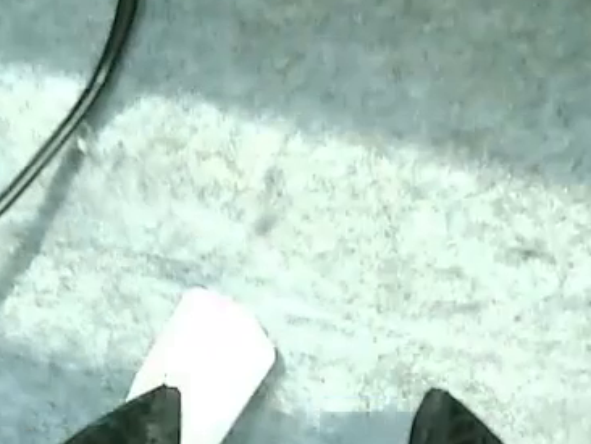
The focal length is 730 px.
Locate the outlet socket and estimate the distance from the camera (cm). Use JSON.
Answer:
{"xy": [204, 364], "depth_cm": 21.1}

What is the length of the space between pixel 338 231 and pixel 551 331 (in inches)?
2.67

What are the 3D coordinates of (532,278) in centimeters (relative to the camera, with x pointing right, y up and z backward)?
(6.6, -1.6, -21.0)

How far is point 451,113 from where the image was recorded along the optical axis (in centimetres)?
20.1

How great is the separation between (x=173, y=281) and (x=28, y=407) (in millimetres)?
60

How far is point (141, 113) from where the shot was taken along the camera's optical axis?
0.648 ft

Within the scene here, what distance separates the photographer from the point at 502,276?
210 millimetres

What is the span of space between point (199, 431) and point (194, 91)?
0.326ft

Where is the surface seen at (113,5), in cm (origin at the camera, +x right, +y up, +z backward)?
(-4.8, 5.7, -19.3)

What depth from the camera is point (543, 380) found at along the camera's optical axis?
0.710 feet

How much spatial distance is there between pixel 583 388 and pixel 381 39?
0.116 metres

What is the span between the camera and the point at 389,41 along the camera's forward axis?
0.197 metres

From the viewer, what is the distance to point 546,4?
198 millimetres

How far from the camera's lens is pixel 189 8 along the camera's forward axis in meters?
0.194

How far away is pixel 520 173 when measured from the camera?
20.5cm
